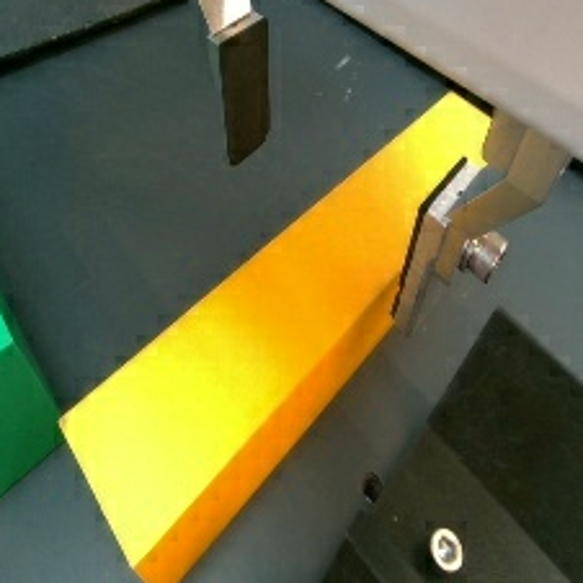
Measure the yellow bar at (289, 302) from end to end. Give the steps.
Physical span ≈ 19.5 cm
Opposite edges: (106, 516), (462, 101)
Apparent span = √((462 - 106)² + (516 - 101)²) = 547 px
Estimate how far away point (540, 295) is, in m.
0.191
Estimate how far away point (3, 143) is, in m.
0.212
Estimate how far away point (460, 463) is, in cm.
14.1
